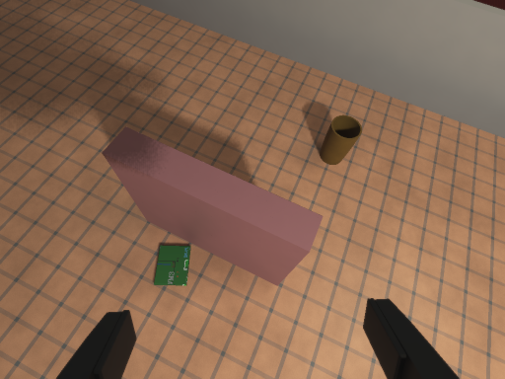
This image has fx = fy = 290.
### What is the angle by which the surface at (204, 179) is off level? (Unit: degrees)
Approximately 0°.

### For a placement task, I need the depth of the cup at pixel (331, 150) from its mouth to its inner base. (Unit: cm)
Approximately 7 centimeters.

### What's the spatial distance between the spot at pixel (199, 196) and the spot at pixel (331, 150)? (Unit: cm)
Approximately 28 centimeters.

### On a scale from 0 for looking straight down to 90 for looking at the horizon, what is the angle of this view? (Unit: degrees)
Approximately 28°.

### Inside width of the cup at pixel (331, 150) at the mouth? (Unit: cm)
Approximately 4 centimeters.

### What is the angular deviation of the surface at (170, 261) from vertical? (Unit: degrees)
Approximately 90°.

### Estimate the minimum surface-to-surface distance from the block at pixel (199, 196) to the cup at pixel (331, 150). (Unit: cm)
Approximately 19 centimeters.

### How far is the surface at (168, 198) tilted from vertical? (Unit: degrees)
Approximately 0°.

